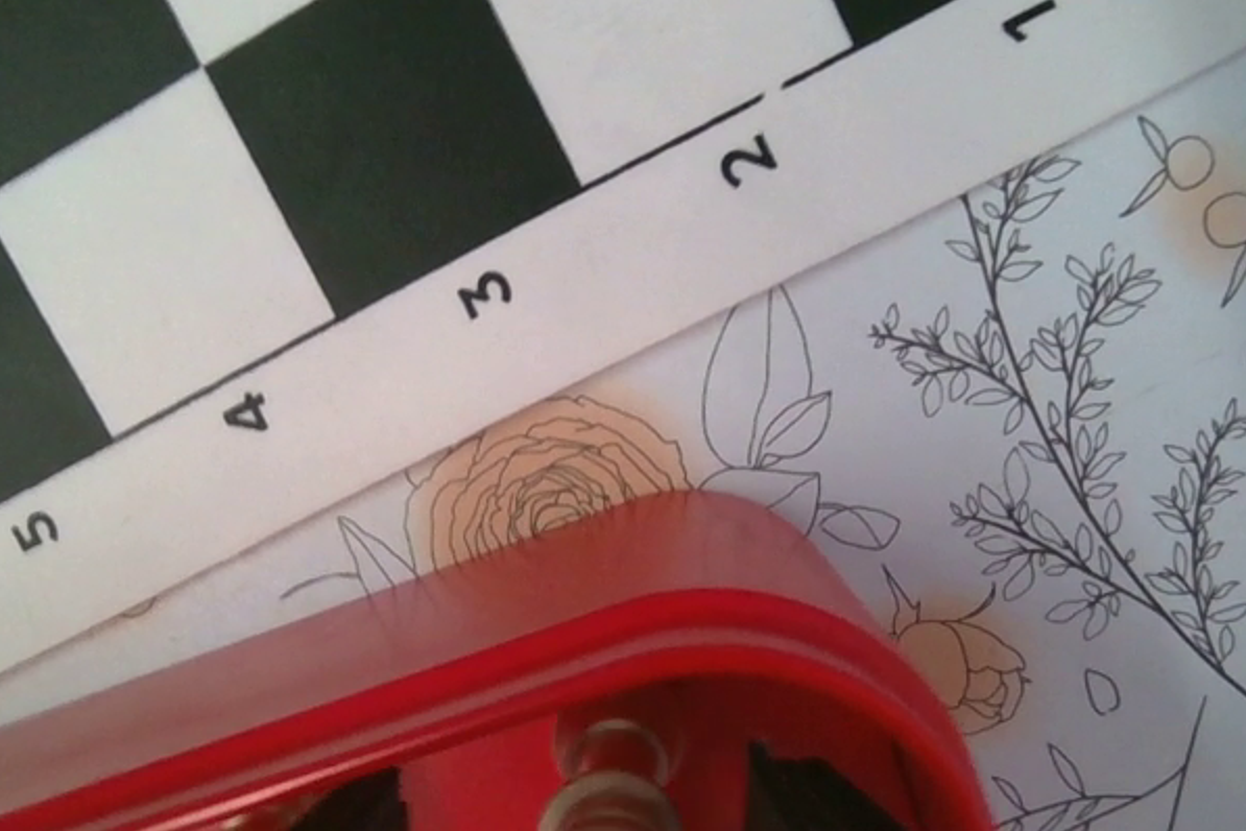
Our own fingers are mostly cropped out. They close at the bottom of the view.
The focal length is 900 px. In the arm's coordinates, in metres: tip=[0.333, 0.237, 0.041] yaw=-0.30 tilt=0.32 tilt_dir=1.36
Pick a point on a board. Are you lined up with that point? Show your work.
Board: at (107, 239)
Where the gripper would land: (596, 814)
Offset right in the picture: about -0.067 m
Offset up in the picture: about 0.067 m
Picture right, in the arm's axes = (cos(yaw), sin(yaw)) = (cos(-0.30), sin(-0.30)) = (0.955, -0.296)
Picture up, in the arm's axes = (-sin(yaw), cos(yaw)) = (0.296, 0.955)
Move = offset right * picture right + offset up * picture up = -0.067 * (0.955, -0.296) + 0.067 * (0.296, 0.955) = (-0.044, 0.084) m
Goal = tip + move = (0.333, 0.237) + (-0.044, 0.084) = (0.289, 0.321) m
Distance to move = sqrt((-0.044)^2 + 0.084^2) = 0.095 m
Lined up (within 0.02 m)? 0.095 >= 0.02, so no
